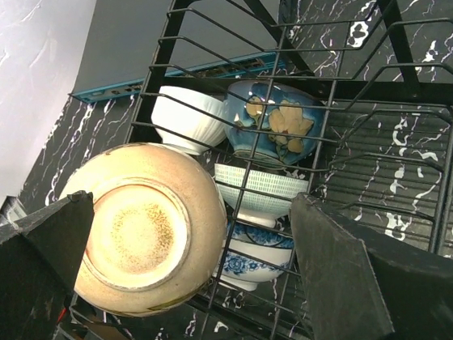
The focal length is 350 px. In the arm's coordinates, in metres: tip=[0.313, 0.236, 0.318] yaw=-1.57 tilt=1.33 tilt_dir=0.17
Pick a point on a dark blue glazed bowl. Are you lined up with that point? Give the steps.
Dark blue glazed bowl: pixel (281, 150)
Where the gripper would land, going straight down: (353, 262)
Offset right in the image ≈ -0.032 m
Offset up in the image ≈ 0.107 m
Image right, in the arm's axes = (cos(yaw), sin(yaw)) = (cos(-1.57), sin(-1.57)) = (0.001, -1.000)
Image up, in the arm's axes = (-sin(yaw), cos(yaw)) = (1.000, 0.001)
Move = offset right × image right + offset up × image up = -0.032 × (0.001, -1.000) + 0.107 × (1.000, 0.001) = (0.107, 0.032) m
New position = tip + move = (0.313, 0.236) + (0.107, 0.032) = (0.420, 0.268) m
Length of the move = √(0.107² + 0.032²) = 0.112 m
Lined up (within 0.02 m)? 0.112 ≥ 0.02, so no
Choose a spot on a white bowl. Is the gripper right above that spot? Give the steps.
White bowl: pixel (175, 116)
Where the gripper would land, going straight down: (353, 262)
Offset right in the image ≈ -0.156 m
Offset up in the image ≈ 0.176 m
Image right, in the arm's axes = (cos(yaw), sin(yaw)) = (cos(-1.57), sin(-1.57)) = (0.001, -1.000)
Image up, in the arm's axes = (-sin(yaw), cos(yaw)) = (1.000, 0.001)
Move = offset right × image right + offset up × image up = -0.156 × (0.001, -1.000) + 0.176 × (1.000, 0.001) = (0.176, 0.156) m
New position = tip + move = (0.313, 0.236) + (0.176, 0.156) = (0.489, 0.392) m
Length of the move = √(0.176² + 0.156²) = 0.235 m
Lined up (within 0.02 m)? 0.235 ≥ 0.02, so no
